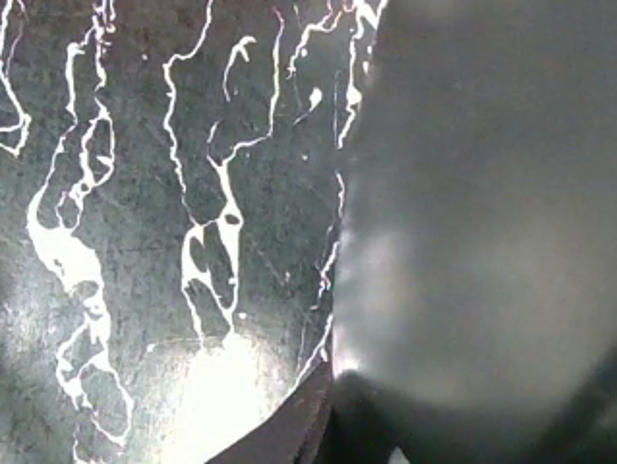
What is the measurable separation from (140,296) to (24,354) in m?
0.04

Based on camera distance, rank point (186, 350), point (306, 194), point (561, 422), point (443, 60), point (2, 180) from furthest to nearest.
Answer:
point (306, 194) > point (186, 350) > point (2, 180) > point (443, 60) > point (561, 422)

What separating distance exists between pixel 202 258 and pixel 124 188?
0.126ft

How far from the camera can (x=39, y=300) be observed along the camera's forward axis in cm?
25.4

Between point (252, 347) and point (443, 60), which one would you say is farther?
point (252, 347)

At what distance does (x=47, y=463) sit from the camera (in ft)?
0.84

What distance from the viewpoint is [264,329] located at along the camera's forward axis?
30.6 cm

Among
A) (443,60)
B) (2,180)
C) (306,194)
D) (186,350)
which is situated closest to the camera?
(443,60)

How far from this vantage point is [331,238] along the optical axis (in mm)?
328

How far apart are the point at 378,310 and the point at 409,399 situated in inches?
0.57

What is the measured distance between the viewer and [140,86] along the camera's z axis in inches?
10.85

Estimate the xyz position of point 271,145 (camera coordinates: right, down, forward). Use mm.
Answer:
(-14, -34, 309)

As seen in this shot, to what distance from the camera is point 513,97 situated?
0.222 feet

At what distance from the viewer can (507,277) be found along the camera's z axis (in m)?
0.07

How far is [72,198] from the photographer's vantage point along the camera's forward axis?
26.1cm

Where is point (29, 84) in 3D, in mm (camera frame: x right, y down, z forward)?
(-86, -46, 253)

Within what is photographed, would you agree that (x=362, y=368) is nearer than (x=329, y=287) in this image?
Yes

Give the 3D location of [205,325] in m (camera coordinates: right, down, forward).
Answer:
(-0.038, 0.036, 0.290)

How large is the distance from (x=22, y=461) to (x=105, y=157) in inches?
4.03

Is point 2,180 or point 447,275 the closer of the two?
point 447,275

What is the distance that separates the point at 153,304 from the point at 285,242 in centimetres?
6.2

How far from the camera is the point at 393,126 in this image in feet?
0.31

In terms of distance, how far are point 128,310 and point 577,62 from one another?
233 millimetres
